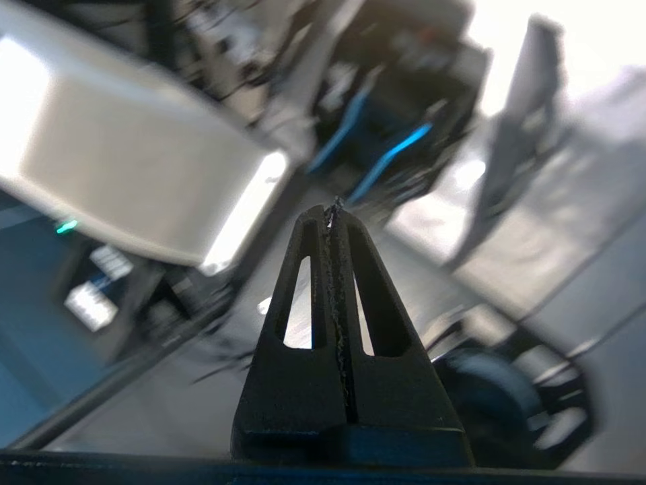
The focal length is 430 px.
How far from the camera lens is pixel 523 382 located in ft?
1.119

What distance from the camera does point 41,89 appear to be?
0.834 ft

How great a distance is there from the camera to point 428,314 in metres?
0.375

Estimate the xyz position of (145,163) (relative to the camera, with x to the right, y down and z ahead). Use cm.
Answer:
(-12.6, -5.6, 29.8)

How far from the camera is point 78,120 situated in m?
0.265

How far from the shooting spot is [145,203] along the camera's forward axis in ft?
1.027

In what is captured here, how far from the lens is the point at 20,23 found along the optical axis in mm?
277

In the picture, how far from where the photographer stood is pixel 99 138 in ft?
0.898

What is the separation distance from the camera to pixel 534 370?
34.4 centimetres

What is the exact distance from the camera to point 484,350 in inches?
13.86
